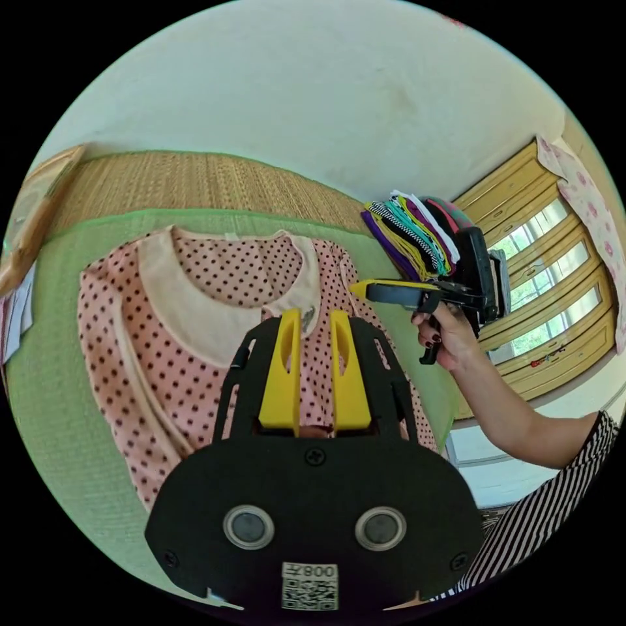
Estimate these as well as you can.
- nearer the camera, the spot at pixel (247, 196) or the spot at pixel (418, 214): the spot at pixel (247, 196)
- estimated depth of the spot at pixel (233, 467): 0.042 metres
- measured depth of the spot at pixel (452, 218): 1.031 metres
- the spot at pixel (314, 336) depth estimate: 0.355 metres
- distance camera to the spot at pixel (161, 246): 0.230 metres
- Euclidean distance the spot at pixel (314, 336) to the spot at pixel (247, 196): 0.409 metres
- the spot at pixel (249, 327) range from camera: 0.279 metres
